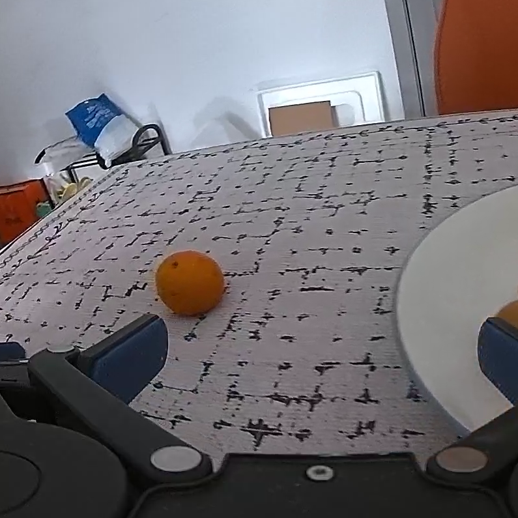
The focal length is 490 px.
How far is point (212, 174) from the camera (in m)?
0.50
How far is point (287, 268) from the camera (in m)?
0.31
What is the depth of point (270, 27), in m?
1.70
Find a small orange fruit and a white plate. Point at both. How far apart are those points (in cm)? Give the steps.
Small orange fruit: pixel (188, 279), depth ≈ 27.7 cm
White plate: pixel (467, 268), depth ≈ 23.6 cm
Gap in the image plane ≈ 15.2 cm
Depth gap = 27.7 - 23.6 = 4.1 cm
Straight-line distance = √(gap in the image plane² + depth gap²) = √(15.2² + 4.1²) = 15.7 cm
